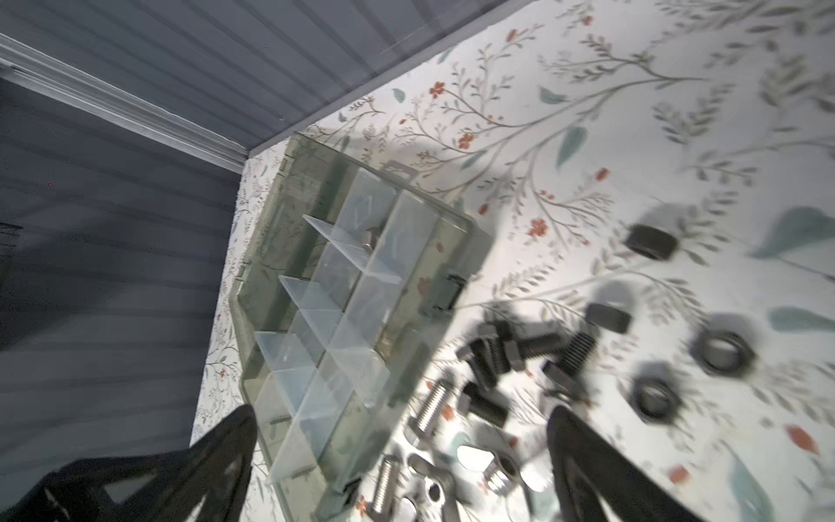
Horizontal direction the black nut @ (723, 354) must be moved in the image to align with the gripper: left.
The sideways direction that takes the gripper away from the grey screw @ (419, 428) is left.
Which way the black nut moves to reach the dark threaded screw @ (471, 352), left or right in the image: left.
